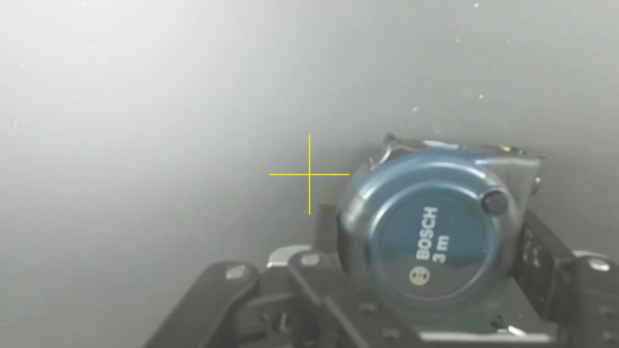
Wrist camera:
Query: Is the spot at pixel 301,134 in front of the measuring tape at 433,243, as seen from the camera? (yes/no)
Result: no
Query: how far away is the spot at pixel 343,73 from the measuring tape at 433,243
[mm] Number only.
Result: 70
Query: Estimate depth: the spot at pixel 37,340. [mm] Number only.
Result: 214
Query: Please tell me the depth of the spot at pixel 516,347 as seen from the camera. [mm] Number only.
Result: 92
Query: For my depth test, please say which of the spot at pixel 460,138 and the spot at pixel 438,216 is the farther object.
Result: spot at pixel 460,138
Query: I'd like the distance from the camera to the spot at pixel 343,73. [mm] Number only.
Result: 171
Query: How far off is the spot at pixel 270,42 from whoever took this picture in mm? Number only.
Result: 171
